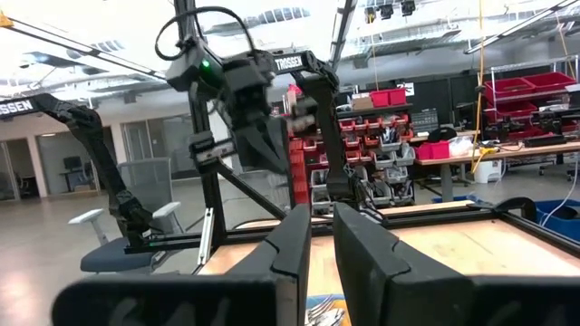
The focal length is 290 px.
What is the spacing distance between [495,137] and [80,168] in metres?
5.452

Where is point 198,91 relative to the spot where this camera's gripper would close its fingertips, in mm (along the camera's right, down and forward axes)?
(-135, -118, 290)

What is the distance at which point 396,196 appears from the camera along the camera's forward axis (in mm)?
2206

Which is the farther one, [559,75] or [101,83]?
[101,83]

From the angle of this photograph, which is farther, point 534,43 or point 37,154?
point 37,154

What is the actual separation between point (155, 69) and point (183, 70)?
435.2 cm

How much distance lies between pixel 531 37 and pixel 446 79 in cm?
162.9

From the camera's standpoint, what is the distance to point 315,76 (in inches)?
25.43

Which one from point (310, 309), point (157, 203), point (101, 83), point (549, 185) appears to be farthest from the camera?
point (101, 83)

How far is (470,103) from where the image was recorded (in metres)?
3.542

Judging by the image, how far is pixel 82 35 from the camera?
3314 mm

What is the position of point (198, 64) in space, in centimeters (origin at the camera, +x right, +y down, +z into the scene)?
(-11.5, -12.7, 37.3)

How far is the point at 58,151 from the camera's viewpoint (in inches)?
178.11

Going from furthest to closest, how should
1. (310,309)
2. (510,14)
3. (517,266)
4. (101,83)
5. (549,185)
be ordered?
(101,83) > (510,14) > (549,185) > (517,266) > (310,309)

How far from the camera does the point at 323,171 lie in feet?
7.606

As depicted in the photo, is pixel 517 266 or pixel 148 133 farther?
pixel 148 133

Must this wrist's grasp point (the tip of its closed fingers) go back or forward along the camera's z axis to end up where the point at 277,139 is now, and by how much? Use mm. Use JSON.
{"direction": "forward", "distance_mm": 257}

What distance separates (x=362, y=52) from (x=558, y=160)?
288.0 cm

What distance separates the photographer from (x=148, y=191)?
1.976 meters

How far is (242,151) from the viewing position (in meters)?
0.369

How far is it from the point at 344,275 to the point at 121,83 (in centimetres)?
510.7

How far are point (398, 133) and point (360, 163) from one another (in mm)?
350

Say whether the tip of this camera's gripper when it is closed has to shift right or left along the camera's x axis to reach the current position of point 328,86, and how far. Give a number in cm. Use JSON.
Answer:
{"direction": "right", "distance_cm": 7.6}

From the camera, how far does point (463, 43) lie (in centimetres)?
423.8

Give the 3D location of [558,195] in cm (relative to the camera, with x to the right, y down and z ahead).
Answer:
(267.0, 30.6, 289.7)

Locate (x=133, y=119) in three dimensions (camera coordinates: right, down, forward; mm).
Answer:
(-2388, -679, 4487)

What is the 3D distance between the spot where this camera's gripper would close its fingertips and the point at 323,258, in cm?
55.7
